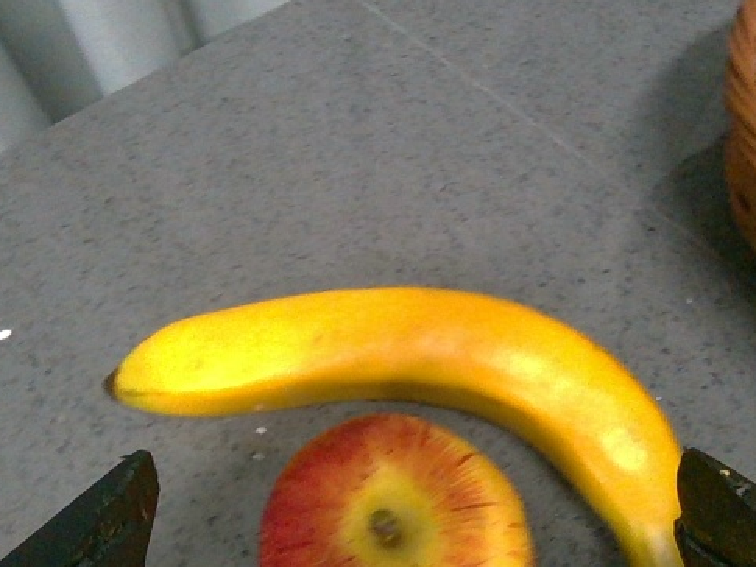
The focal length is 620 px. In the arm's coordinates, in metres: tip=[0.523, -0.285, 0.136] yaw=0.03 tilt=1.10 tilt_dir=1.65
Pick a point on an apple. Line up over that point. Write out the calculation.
Apple: at (393, 553)
Where the gripper would land: (403, 533)
Offset right in the image ≈ -0.002 m
Offset up in the image ≈ -0.004 m
Image right, in the arm's axes = (cos(yaw), sin(yaw)) = (cos(0.03), sin(0.03)) = (1.000, 0.030)
Image up, in the arm's axes = (-sin(yaw), cos(yaw)) = (-0.030, 1.000)
Move = offset right · image right + offset up · image up = -0.002 · (1.000, 0.030) + (-0.004) · (-0.030, 1.000) = (-0.002, -0.004) m
Goal = tip + move = (0.523, -0.285) + (-0.002, -0.004) = (0.521, -0.289) m
Distance to move = √((-0.002)² + (-0.004)²) = 0.004 m
Already lined up (within 0.02 m)? 0.004 < 0.02, so yes
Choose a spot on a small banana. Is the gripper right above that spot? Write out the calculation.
Small banana: at (429, 357)
Where the gripper would land: (403, 533)
Offset right in the image ≈ 0.011 m
Offset up in the image ≈ 0.060 m
Image right, in the arm's axes = (cos(yaw), sin(yaw)) = (cos(0.03), sin(0.03)) = (1.000, 0.030)
Image up, in the arm's axes = (-sin(yaw), cos(yaw)) = (-0.030, 1.000)
Move = offset right · image right + offset up · image up = 0.011 · (1.000, 0.030) + 0.060 · (-0.030, 1.000) = (0.009, 0.060) m
Goal = tip + move = (0.523, -0.285) + (0.009, 0.060) = (0.532, -0.225) m
Distance to move = √(0.009² + 0.060²) = 0.061 m
Lined up (within 0.02 m)? 0.061 ≥ 0.02, so no
